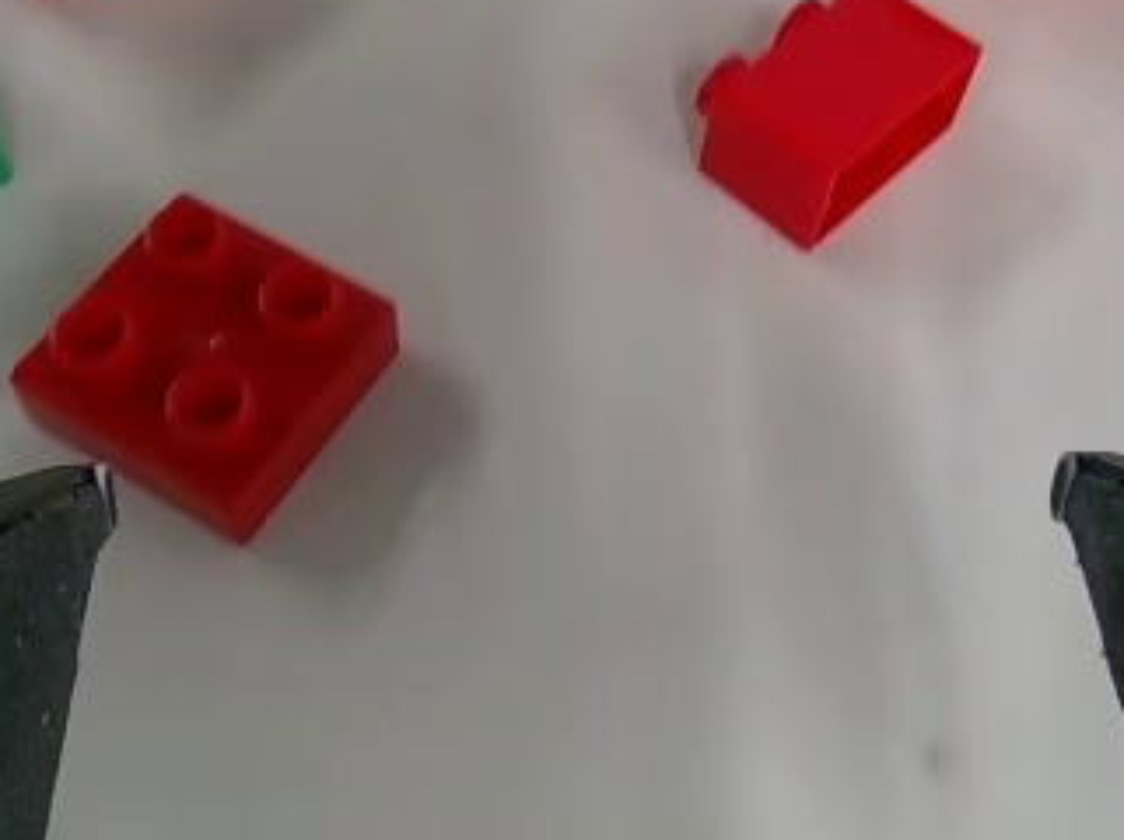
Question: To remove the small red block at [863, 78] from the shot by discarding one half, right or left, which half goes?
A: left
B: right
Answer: B

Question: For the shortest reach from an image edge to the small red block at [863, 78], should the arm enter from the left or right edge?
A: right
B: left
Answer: A

